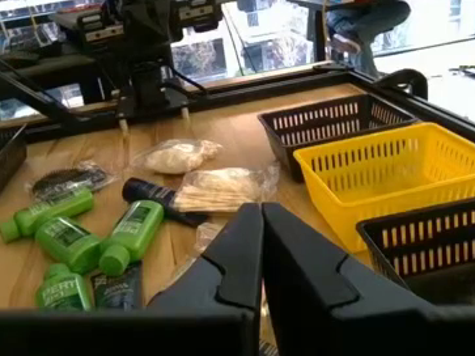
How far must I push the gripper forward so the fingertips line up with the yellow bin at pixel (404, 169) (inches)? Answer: Approx. 12.0 inches.
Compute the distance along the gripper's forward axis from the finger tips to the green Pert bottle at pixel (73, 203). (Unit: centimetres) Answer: Approx. 31.0 centimetres.
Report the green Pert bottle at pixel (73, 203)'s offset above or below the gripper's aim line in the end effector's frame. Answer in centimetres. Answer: 16.6 centimetres down.
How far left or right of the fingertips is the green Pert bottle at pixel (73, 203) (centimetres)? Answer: 17.6 centimetres left.
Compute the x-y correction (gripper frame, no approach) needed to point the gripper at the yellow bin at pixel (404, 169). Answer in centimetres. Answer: 17.5 centimetres right; 12.3 centimetres down.
